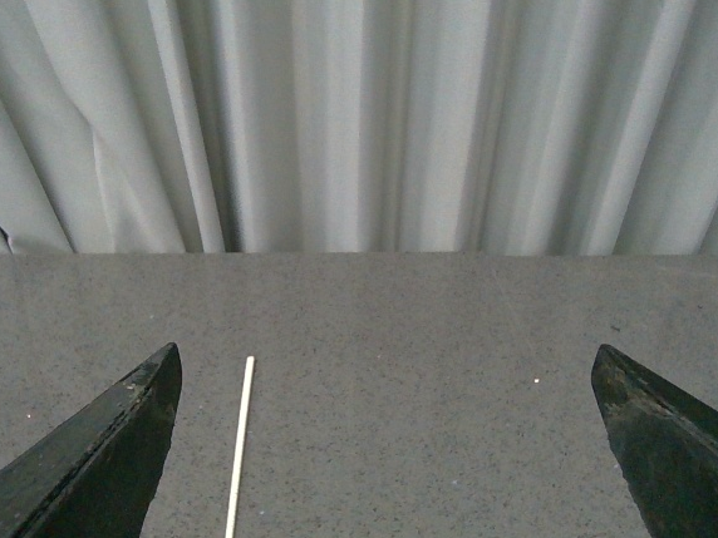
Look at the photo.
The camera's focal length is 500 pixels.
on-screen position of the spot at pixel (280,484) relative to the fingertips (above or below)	below
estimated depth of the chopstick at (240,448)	41 cm
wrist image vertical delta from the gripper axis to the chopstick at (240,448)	down: 28 cm
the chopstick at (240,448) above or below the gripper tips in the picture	below
